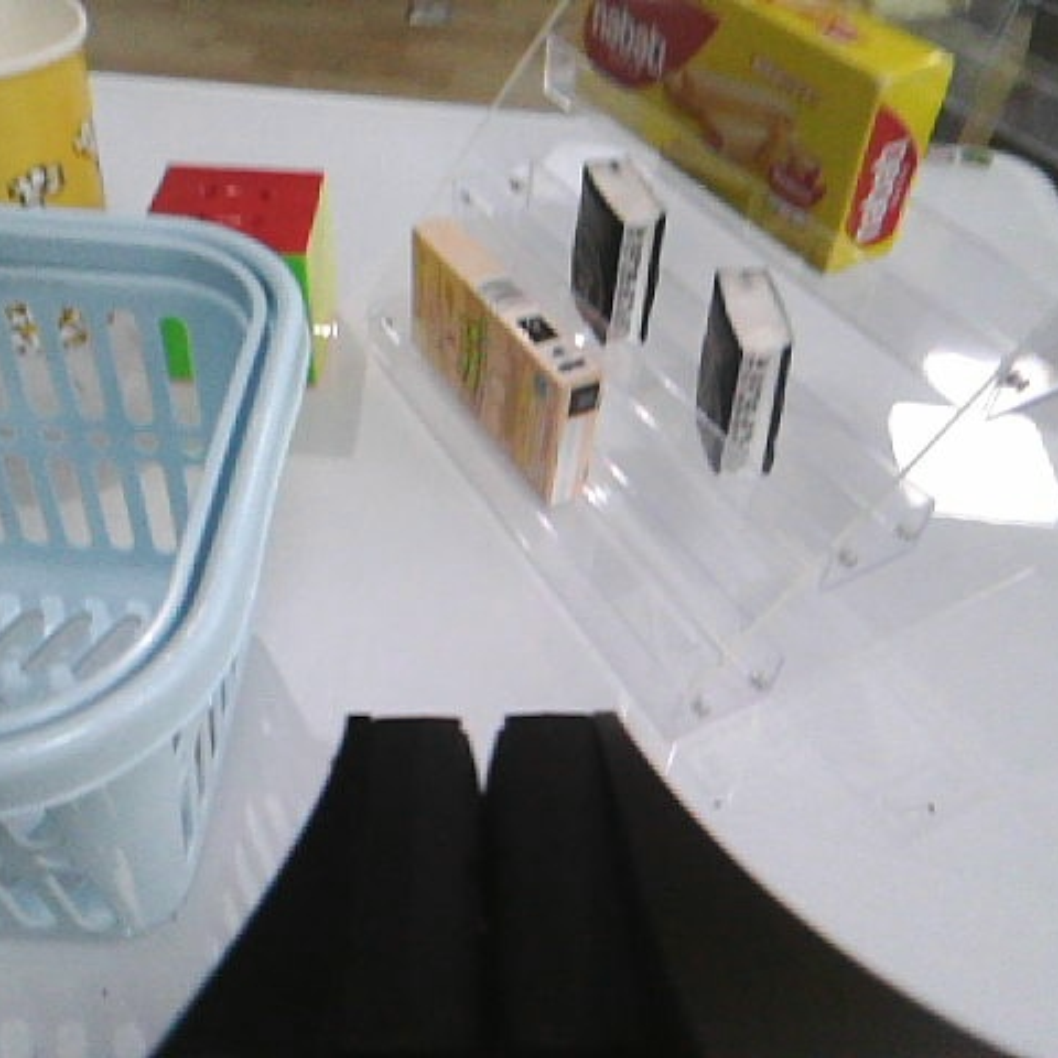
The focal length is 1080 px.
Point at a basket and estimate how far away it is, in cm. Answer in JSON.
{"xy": [31, 413], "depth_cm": 43.1}
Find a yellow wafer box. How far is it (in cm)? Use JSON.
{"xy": [794, 104], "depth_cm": 43.3}
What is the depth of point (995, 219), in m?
0.769
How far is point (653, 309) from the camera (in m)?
0.526
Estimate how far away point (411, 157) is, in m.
0.797
